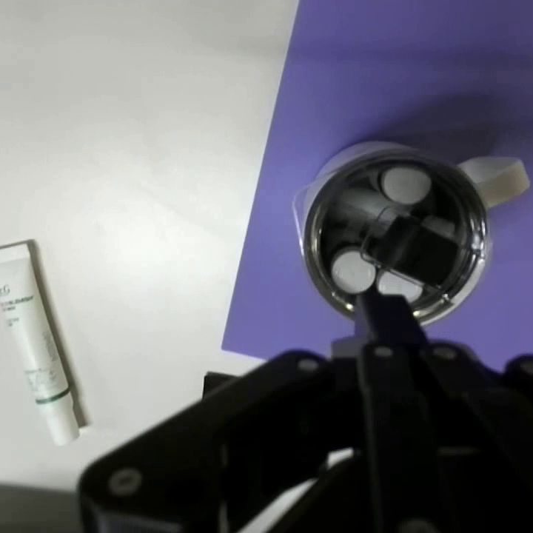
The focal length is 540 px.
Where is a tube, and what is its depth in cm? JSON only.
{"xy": [32, 341], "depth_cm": 36.5}
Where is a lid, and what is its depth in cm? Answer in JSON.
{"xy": [357, 206], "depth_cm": 24.7}
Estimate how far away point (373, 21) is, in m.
0.313
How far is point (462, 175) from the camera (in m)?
0.234
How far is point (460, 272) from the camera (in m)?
0.253
